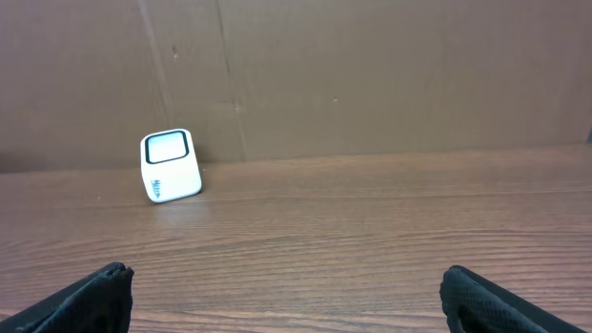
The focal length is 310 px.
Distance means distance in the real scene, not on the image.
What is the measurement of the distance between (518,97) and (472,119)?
82 millimetres

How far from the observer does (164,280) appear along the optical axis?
35.8 cm

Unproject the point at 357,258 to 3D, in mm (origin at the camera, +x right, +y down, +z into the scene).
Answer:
(73, 108, 363)

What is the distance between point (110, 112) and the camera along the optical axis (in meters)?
0.65

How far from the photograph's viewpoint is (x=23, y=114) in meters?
0.67

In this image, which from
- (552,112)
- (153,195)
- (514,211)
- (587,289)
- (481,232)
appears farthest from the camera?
(552,112)

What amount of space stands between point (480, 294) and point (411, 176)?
0.47 m

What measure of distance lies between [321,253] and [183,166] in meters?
0.28

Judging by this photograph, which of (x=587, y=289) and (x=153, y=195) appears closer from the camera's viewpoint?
(x=587, y=289)

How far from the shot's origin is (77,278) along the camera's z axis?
375 millimetres

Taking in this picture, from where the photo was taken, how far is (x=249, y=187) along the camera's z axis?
1.801 feet

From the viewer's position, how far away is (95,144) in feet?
2.25

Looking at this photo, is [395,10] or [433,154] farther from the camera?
[433,154]

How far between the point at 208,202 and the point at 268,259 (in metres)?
0.18

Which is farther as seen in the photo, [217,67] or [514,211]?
[217,67]

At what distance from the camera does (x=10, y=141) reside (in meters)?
0.70

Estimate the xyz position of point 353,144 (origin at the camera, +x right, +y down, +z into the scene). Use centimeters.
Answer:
(11.6, -4.4, 62.7)

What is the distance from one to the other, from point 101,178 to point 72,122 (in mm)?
147

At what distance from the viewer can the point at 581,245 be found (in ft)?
1.14

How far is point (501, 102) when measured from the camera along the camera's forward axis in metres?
0.56

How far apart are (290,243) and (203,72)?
1.242 ft

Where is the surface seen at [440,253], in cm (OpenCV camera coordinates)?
(16.8, 10.1, 35.7)

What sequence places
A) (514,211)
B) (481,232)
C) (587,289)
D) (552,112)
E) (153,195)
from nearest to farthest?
(587,289) < (481,232) < (514,211) < (153,195) < (552,112)
